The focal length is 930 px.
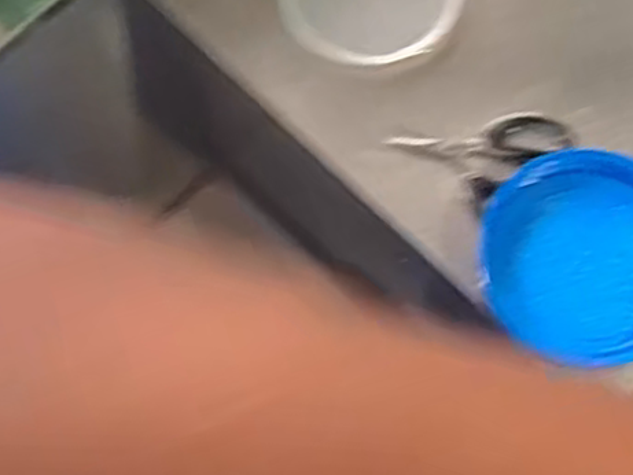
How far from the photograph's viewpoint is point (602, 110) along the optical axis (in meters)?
0.552

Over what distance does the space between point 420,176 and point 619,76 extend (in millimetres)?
139

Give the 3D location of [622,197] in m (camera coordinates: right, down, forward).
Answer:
(0.174, -0.023, 0.518)

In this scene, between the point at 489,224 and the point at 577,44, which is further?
the point at 577,44

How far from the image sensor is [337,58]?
1.939 ft

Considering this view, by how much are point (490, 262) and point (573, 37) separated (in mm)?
163

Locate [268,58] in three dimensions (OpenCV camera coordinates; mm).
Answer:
(-29, -112, 590)

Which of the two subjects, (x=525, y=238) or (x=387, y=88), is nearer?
(x=525, y=238)

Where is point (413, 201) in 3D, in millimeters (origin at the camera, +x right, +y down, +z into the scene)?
(57, -21, 540)

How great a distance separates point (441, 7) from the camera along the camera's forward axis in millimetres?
578

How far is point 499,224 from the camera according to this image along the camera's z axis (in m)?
0.516

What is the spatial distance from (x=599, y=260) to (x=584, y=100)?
0.338 ft

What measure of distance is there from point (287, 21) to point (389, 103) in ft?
0.266

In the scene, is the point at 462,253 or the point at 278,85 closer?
the point at 462,253

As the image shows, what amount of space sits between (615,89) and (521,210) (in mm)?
107

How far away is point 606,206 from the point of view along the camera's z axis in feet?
1.702

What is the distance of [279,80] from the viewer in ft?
1.927

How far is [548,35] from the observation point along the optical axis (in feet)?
1.884

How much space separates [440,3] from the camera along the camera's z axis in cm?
57.9

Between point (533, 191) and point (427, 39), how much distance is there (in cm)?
12.8

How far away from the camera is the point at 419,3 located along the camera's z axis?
58.5 centimetres
